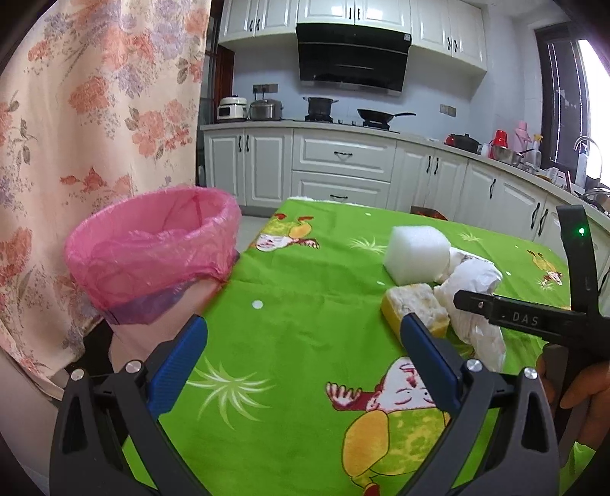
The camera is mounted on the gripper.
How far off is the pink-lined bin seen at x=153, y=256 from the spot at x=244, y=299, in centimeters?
Around 11 cm.
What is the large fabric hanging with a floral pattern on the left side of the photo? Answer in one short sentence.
It is a curtain.
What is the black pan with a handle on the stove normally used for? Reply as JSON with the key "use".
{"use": "frying or cooking food"}
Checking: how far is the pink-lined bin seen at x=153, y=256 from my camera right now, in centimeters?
Around 17 cm.
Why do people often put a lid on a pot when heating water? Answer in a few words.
To make it boil faster
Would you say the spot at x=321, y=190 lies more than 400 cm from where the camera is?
No.
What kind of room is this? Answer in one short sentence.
It is a kitchen.
